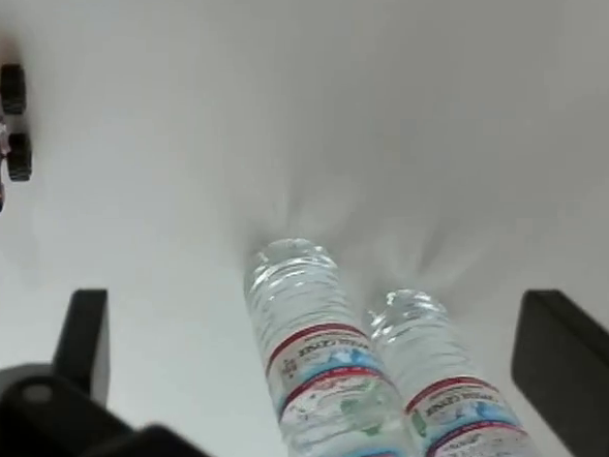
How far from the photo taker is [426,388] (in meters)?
0.474

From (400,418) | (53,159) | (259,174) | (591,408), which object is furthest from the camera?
(259,174)

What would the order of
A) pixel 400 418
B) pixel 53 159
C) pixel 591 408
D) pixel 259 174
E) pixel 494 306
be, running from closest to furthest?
pixel 591 408 → pixel 400 418 → pixel 53 159 → pixel 259 174 → pixel 494 306

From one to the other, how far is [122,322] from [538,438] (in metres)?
0.352

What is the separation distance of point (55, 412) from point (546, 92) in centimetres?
43.6

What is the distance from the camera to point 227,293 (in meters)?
0.512

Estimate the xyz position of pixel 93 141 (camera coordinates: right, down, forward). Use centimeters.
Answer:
(-12.4, -5.2, 43.5)

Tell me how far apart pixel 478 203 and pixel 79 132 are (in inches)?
10.25

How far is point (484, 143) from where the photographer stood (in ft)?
1.631

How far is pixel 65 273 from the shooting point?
0.475 metres

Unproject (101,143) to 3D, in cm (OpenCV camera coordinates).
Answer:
(-12.0, -5.1, 43.7)

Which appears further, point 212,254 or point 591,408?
point 212,254

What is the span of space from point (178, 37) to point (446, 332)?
26.0cm

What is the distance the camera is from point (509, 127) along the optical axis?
0.495 meters

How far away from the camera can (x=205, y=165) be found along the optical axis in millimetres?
460

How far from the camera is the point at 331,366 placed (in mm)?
409

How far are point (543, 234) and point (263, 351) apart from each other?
216 mm

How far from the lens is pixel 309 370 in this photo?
1.345ft

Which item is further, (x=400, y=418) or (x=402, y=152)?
(x=402, y=152)

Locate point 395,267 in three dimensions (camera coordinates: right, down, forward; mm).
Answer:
(59, 26, 531)

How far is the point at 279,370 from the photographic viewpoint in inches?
16.63

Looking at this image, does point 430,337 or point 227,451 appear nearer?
point 430,337

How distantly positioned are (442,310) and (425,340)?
4.2cm
